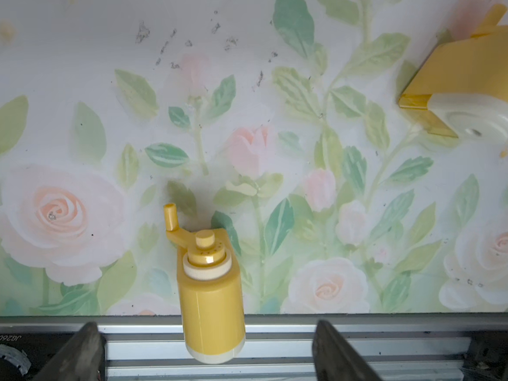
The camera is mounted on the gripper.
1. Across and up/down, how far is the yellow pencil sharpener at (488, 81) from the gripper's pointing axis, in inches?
Right 7.4 in / up 2.0 in
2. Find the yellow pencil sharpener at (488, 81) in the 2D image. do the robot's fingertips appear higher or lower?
Lower
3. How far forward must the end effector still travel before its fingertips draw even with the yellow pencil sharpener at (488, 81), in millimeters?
~142 mm
